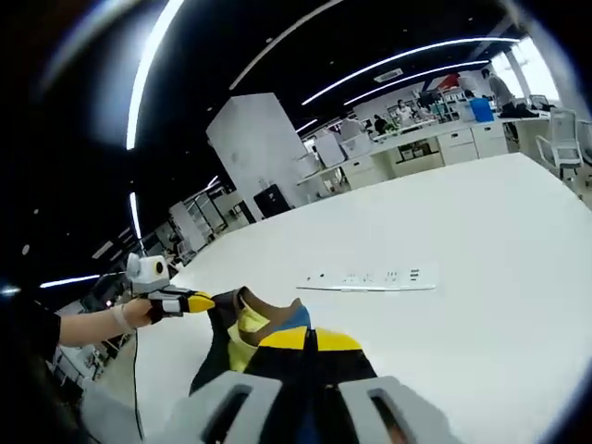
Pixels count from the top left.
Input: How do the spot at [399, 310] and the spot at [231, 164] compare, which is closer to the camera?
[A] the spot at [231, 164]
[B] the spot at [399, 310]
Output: [B] the spot at [399, 310]
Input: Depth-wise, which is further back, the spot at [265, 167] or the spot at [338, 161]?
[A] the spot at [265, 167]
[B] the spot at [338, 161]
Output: [A] the spot at [265, 167]
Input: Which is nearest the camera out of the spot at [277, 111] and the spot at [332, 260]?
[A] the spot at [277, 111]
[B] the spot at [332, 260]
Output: [B] the spot at [332, 260]
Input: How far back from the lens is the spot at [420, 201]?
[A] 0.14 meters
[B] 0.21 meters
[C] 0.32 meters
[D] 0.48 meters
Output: [D] 0.48 meters
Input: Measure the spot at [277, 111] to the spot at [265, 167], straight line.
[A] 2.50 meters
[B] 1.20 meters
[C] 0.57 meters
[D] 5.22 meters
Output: [B] 1.20 meters
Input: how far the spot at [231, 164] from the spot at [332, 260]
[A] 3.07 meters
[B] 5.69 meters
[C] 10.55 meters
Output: [A] 3.07 meters
